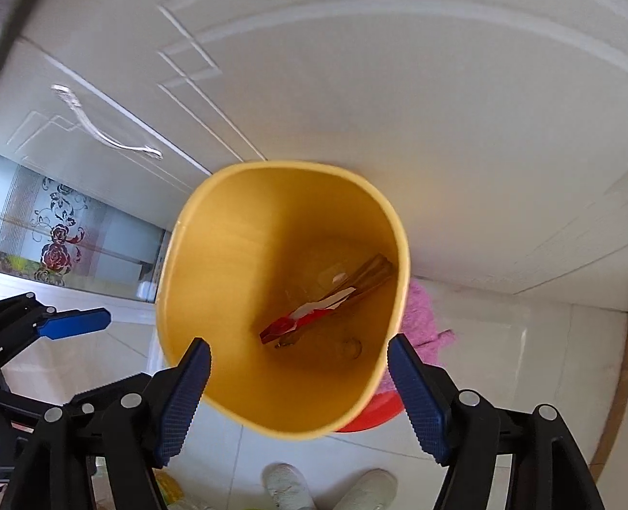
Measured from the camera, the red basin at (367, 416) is 15.3in away.
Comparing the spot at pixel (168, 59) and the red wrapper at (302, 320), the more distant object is the red wrapper at (302, 320).
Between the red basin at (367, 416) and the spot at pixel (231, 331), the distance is 9.4in.
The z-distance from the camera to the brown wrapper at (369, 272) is 15.3in.
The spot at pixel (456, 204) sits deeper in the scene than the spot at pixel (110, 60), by 4.3in.
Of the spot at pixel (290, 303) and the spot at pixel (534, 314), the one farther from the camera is the spot at pixel (534, 314).
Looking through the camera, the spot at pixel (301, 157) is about 8.6in away.
